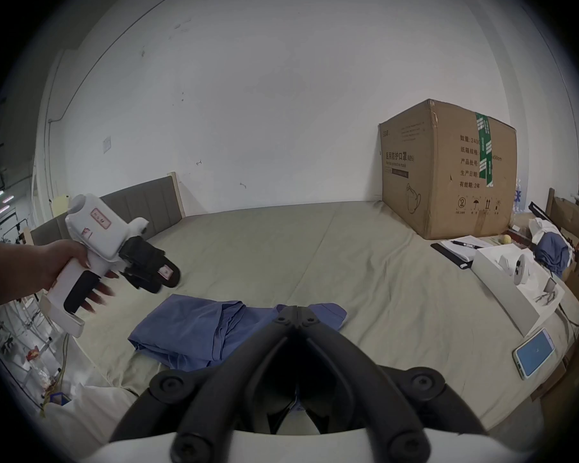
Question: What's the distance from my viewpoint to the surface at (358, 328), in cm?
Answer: 28.1 cm

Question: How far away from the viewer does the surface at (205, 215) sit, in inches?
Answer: 50.7 in

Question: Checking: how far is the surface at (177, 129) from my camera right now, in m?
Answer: 1.103 m

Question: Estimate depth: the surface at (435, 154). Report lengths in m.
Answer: 0.429 m

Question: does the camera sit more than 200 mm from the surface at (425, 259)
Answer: yes

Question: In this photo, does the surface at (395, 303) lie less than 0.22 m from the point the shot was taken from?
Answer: no

